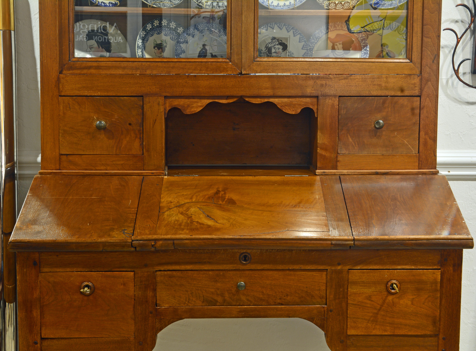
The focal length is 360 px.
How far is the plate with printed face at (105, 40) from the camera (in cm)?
123.1
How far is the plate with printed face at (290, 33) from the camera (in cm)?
125.5
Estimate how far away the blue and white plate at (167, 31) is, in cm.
125.6
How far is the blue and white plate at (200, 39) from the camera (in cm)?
124.5
